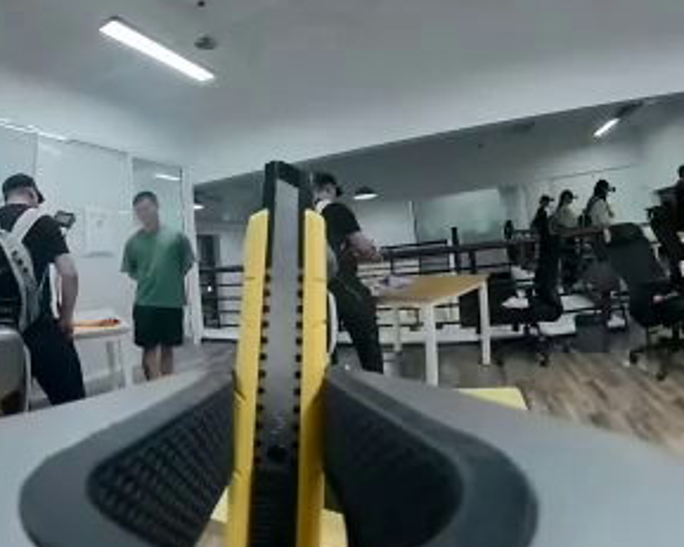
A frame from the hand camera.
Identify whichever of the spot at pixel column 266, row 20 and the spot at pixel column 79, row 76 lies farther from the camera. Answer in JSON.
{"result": "spot at pixel column 266, row 20"}
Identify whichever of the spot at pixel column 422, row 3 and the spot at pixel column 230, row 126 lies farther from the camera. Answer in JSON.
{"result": "spot at pixel column 230, row 126"}
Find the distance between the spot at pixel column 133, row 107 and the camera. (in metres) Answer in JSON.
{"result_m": 3.47}
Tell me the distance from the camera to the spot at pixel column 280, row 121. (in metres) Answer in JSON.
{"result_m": 4.08}
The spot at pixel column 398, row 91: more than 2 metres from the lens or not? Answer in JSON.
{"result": true}
